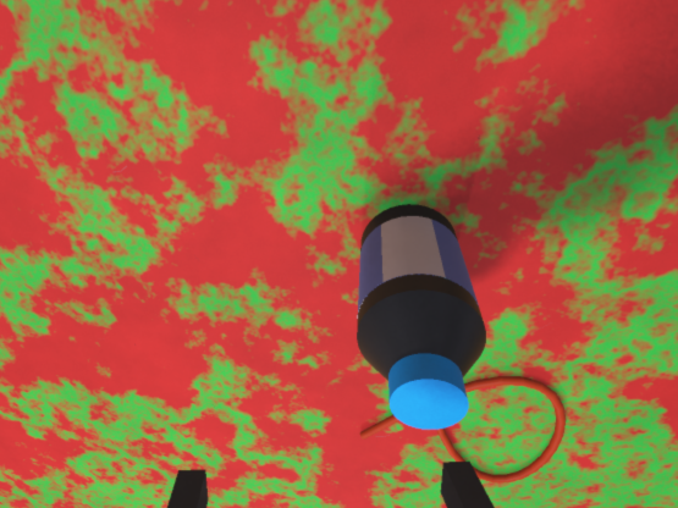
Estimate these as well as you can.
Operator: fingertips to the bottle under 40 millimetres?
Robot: no
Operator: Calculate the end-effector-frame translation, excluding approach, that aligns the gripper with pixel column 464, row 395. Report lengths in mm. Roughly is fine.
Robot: 56 millimetres right; 8 millimetres up
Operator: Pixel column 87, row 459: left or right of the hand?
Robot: left
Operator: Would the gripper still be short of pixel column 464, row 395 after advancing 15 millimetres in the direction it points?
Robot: yes
